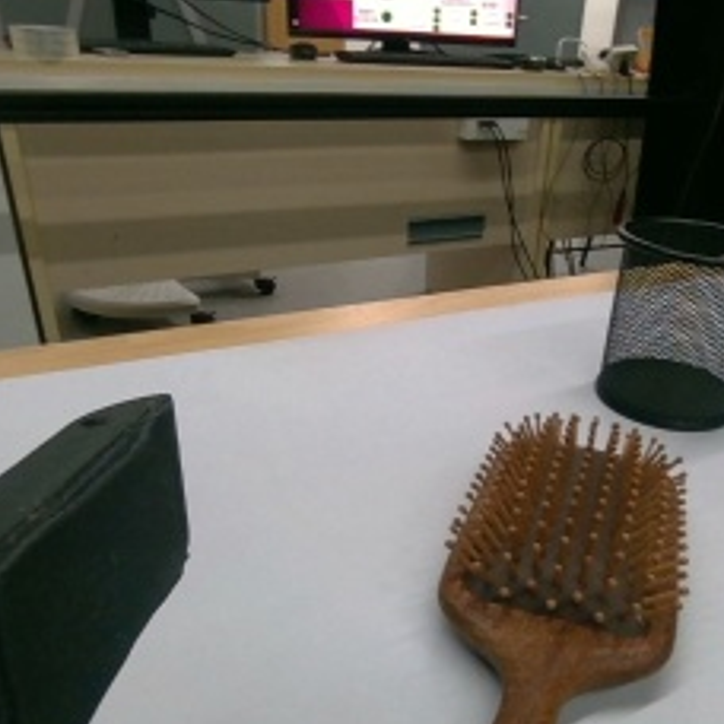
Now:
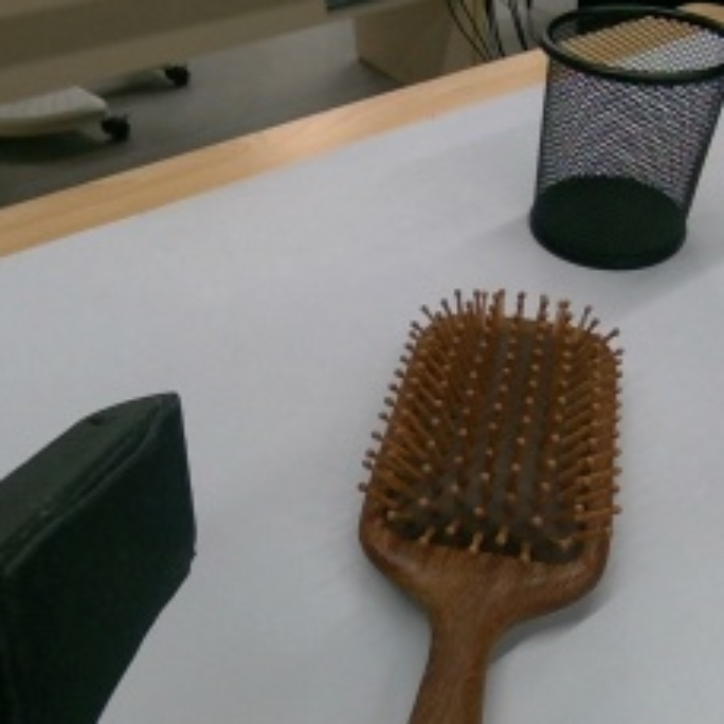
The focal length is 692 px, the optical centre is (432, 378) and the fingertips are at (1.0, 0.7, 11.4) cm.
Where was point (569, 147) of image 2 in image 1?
[638, 320]
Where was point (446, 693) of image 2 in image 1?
out of view
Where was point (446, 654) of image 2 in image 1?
[519, 697]
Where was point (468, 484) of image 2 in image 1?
[545, 557]
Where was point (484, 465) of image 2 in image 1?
[560, 544]
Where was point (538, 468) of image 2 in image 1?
[609, 554]
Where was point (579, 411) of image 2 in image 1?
[647, 514]
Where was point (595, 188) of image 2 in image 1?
[655, 366]
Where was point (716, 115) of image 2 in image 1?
out of view
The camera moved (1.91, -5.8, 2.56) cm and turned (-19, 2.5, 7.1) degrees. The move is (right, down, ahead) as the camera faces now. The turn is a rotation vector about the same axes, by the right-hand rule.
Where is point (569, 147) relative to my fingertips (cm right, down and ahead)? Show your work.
In image 1: (638, 320)
Lens distortion: small
Corrected for the turn = (638, 320) rotated by (19, -2.5, -7.1) degrees = (599, 49)
Parallax in y = 49 - 147 = -98 px
Pixels from centre = 49 - 378 = -329 px
Depth = (focal length * move down - pixels from centre * move ahead) / parallax = (692 * (-5.8) - (-329) * 2.56) / (-98) = (-4013.6 - (-842.24)) / (-98) = -3171.36 / (-98) = 32.4 cm
Right of the camera = (x - centre x) * depth / focal length = (569 - 432) * 32.4 / 692 = 6.4 cm
Down from the camera = (y - centre y) * depth / focal length = (147 - 378) * 32.4 / 692 = -10.8 cm
Offset = (right, down, depth) - fingertips = (6.4, -10.8, 32.4) - (1.0, 0.7, 11.4) = (5.4, -11.5, 21.0) cm
Between the fingers? no
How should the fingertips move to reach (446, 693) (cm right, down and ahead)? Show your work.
In image 1: out of view, so can't triangulate
Depth by eye: about 18.5 cm
Right of the camera = (x - centre x) * depth / focal length = (446 - 432) * 18.5 / 692 = 0.4 cm
Down from the camera = (y - centre y) * depth / focal length = (693 - 378) * 18.5 / 692 = 8.4 cm
Offset = (right, down, depth) - fingertips = (0.4, 8.4, 18.5) - (1.0, 0.7, 11.4) = (-0.6, 7.7, 7.1) cm
Between the fingers? no
